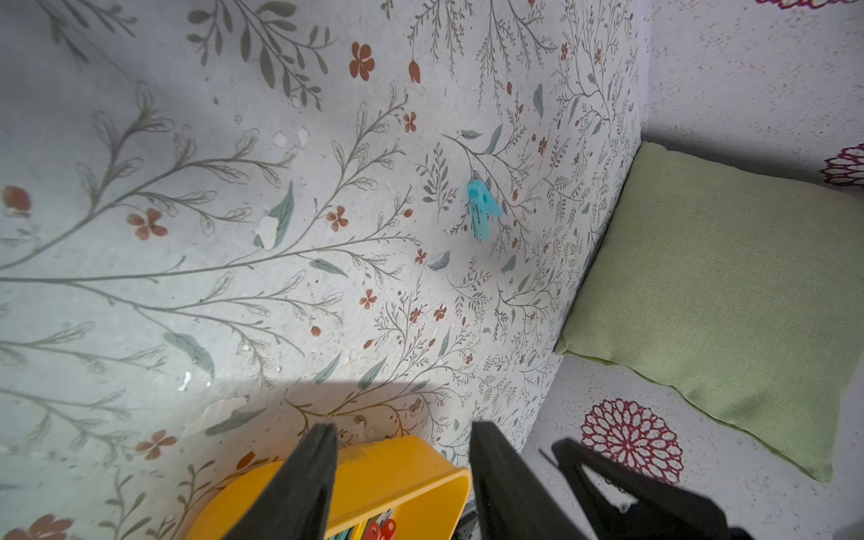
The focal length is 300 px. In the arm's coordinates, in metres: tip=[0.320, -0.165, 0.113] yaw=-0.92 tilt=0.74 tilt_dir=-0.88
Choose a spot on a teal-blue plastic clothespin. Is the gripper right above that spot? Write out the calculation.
Teal-blue plastic clothespin: at (481, 201)
Spot straight below the gripper: (277, 299)
Gap right in the picture ≈ 0.184 m
Gap up in the picture ≈ 0.021 m
Picture right, in the arm's axes = (cos(yaw), sin(yaw)) = (cos(-0.92), sin(-0.92)) = (0.606, -0.796)
Picture up, in the arm's axes = (-sin(yaw), cos(yaw)) = (0.796, 0.606)
Move = gap right × picture right + gap up × picture up = 0.184 × (0.606, -0.796) + 0.021 × (0.796, 0.606) = (0.128, -0.134) m
New position = tip + move = (0.320, -0.165) + (0.128, -0.134) = (0.448, -0.299) m
Distance to move = √(0.128² + (-0.134)²) = 0.185 m
Lined up (within 0.02 m)? 0.185 ≥ 0.02, so no
